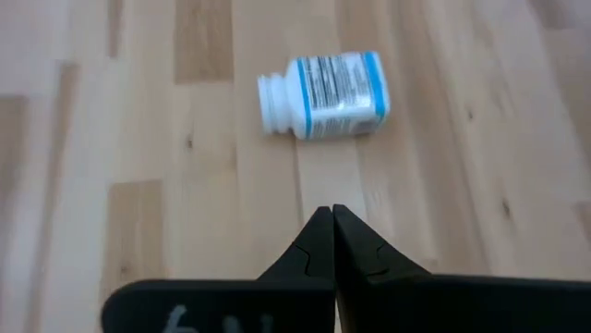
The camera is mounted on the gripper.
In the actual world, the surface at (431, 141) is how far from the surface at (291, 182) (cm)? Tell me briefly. Close to 11.0 centimetres.
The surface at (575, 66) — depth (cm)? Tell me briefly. The depth is 24.7 centimetres.
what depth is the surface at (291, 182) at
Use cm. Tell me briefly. 21.2 centimetres from the camera.
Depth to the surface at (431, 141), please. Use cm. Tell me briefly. Depth: 22.4 centimetres.
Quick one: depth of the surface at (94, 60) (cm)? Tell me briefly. 23.3 centimetres or so.
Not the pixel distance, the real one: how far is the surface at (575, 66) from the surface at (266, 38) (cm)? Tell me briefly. The distance is about 25.8 centimetres.
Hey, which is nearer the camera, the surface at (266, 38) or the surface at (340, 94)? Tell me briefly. The surface at (340, 94).
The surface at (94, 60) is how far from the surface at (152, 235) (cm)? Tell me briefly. I'd say 14.8 centimetres.
